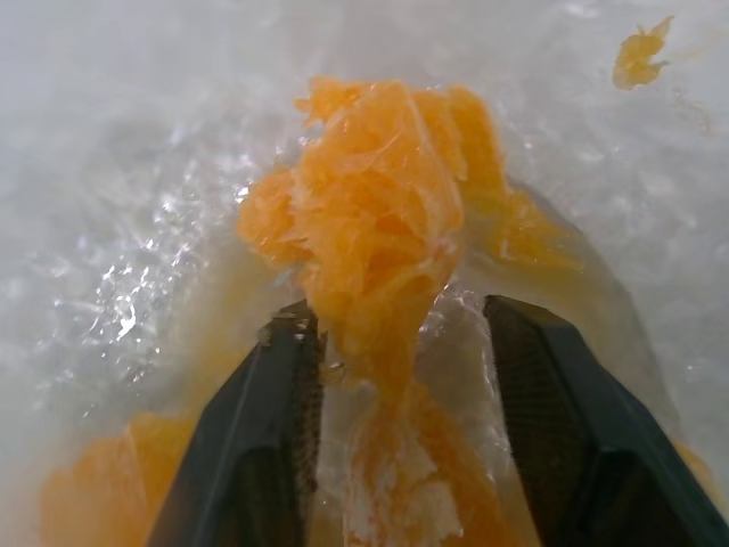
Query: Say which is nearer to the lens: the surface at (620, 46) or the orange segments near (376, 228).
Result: the orange segments near (376, 228)
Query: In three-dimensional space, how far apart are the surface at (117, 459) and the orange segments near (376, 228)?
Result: about 7.3 cm
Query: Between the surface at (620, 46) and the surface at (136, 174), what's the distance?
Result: about 14.2 cm
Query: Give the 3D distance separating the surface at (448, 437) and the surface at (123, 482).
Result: about 6.6 cm
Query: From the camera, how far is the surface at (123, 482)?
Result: about 8.8 cm
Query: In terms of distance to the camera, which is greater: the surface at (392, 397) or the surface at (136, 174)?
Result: the surface at (136, 174)
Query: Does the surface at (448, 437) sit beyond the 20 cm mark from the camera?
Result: no
